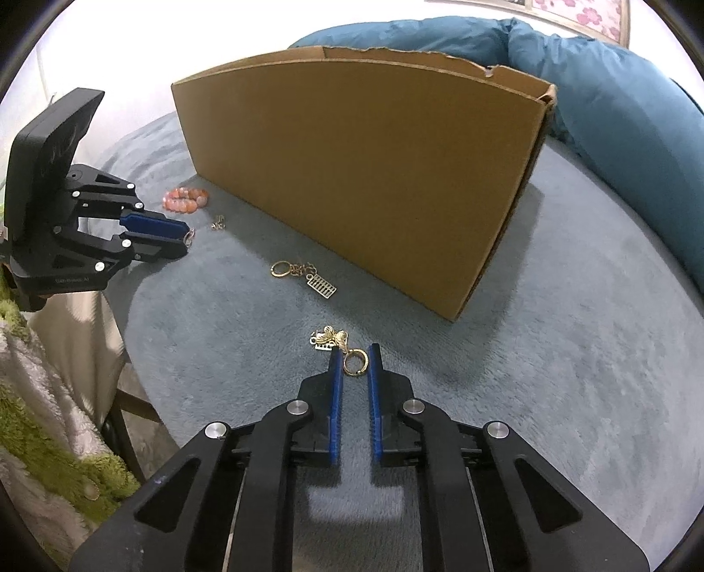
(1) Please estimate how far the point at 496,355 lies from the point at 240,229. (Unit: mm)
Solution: Approximately 184 millimeters
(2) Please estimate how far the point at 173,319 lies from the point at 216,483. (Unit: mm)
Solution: Approximately 120 millimeters
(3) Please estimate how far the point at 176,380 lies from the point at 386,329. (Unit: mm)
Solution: Approximately 115 millimeters
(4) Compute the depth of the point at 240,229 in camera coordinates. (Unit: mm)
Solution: Approximately 180 millimeters
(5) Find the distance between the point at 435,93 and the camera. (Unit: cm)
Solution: Approximately 6.1 centimeters
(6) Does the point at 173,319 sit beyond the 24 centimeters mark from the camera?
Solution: Nope
